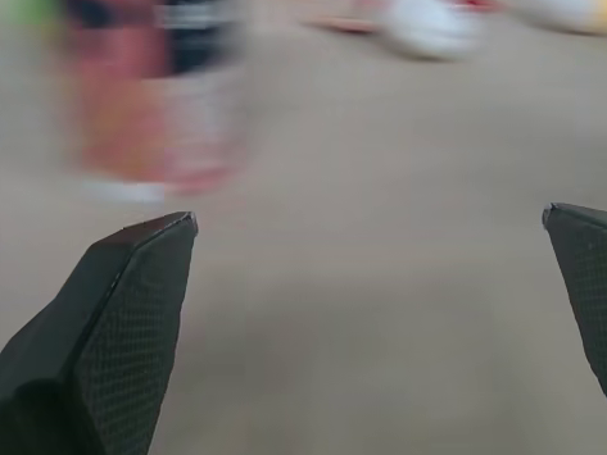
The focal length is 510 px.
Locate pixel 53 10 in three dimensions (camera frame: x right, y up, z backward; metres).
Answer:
(-0.078, 0.067, -0.158)

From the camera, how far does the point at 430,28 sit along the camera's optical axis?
0.341 meters

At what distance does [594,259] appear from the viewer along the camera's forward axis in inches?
3.26

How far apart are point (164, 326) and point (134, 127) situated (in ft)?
0.366

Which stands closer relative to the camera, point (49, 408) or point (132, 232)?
point (49, 408)

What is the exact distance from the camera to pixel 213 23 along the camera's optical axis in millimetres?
171

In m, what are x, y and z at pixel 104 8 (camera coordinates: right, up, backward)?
(-0.059, 0.066, -0.151)

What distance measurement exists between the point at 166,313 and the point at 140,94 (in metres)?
0.107

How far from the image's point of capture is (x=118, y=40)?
0.158 meters

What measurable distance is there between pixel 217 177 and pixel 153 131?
0.038 metres

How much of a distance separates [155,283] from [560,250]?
2.94 inches

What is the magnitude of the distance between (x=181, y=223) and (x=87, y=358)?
3.7cm

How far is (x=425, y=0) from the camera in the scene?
342mm

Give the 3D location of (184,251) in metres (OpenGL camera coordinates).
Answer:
(-0.022, -0.004, -0.095)

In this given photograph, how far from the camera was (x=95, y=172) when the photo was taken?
19.2cm

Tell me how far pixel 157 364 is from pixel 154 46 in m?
0.115

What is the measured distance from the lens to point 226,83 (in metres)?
0.192

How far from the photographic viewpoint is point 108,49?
159 millimetres

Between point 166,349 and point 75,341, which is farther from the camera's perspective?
point 166,349

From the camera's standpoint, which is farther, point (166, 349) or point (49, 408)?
point (166, 349)

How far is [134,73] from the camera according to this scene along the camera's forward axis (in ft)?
0.540
